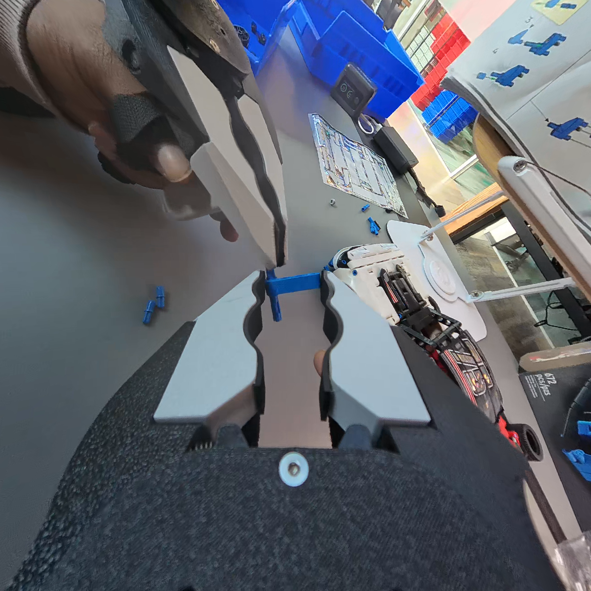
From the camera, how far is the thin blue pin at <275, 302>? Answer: Depth: 14.1 centimetres.
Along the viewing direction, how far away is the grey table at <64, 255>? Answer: 15.9 centimetres or so.
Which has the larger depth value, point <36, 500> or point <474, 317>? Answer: The more distant is point <474, 317>.
